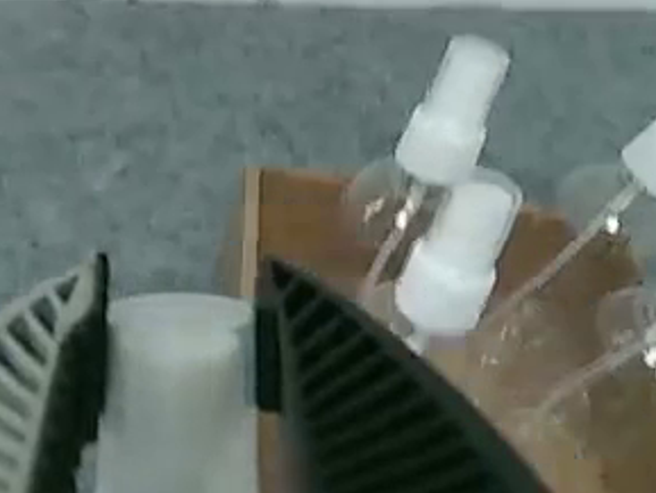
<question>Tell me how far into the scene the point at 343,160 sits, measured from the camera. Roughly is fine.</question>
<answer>Looks like 437 millimetres.</answer>
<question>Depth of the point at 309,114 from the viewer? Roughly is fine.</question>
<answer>Roughly 448 millimetres from the viewpoint.</answer>
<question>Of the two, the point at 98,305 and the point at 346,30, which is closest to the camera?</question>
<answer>Looks like the point at 98,305.</answer>
